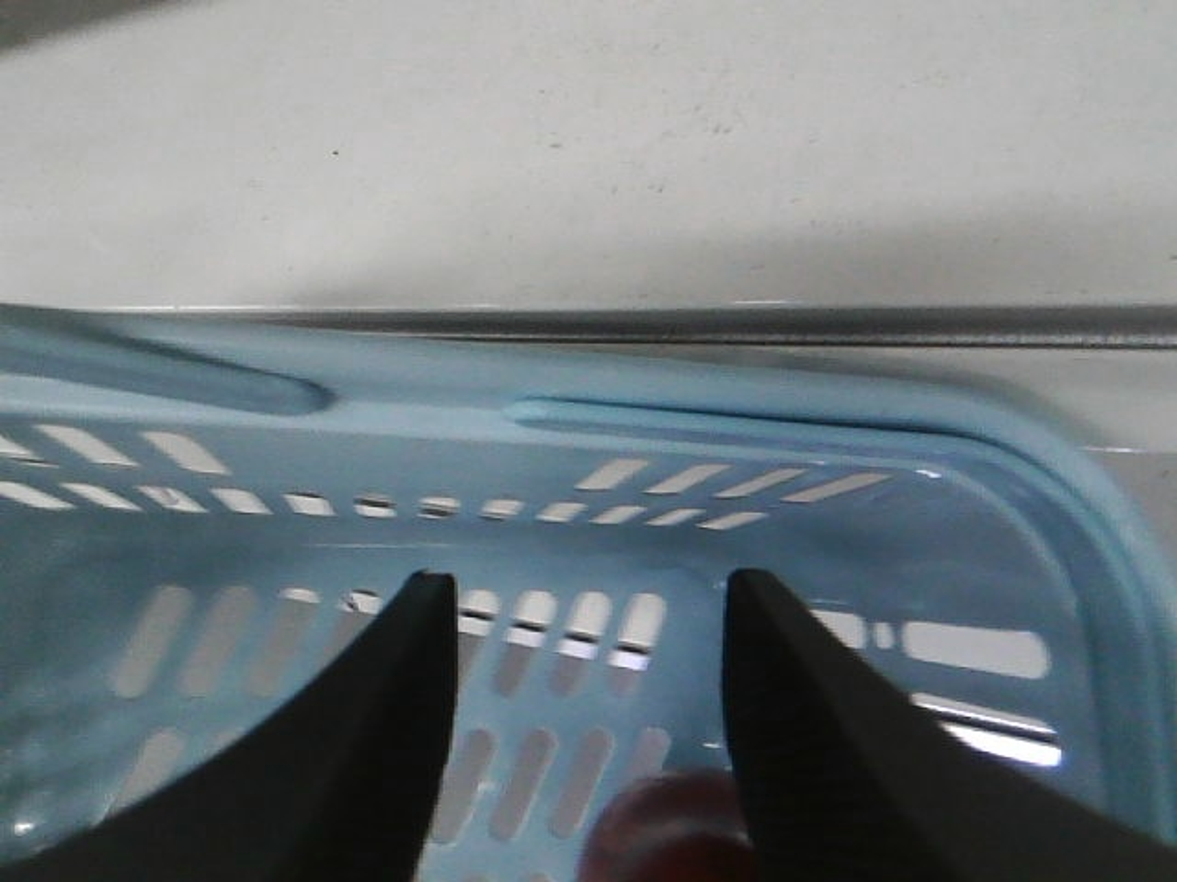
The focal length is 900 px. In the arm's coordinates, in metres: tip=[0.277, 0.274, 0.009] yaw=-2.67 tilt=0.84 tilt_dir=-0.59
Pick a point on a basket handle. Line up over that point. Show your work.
Basket handle: pixel (56, 344)
Going straight down, the gripper lands at: (735, 667)
Gap right in the image ≈ -0.073 m
Gap up in the image ≈ 0.043 m
Image right, in the arm's axes = (cos(yaw), sin(yaw)) = (cos(-2.67), sin(-2.67)) = (-0.891, -0.454)
Image up, in the arm's axes = (-sin(yaw), cos(yaw)) = (0.454, -0.891)
Move = gap right × image right + gap up × image up = -0.073 × (-0.891, -0.454) + 0.043 × (0.454, -0.891) = (0.085, -0.005) m
Target = tip + move = (0.277, 0.274) + (0.085, -0.005) = (0.362, 0.269) m
Length of the move = √(0.085² + (-0.005)²) = 0.085 m
Lined up before the move (within 0.02 m)? 0.085 ≥ 0.02, so no
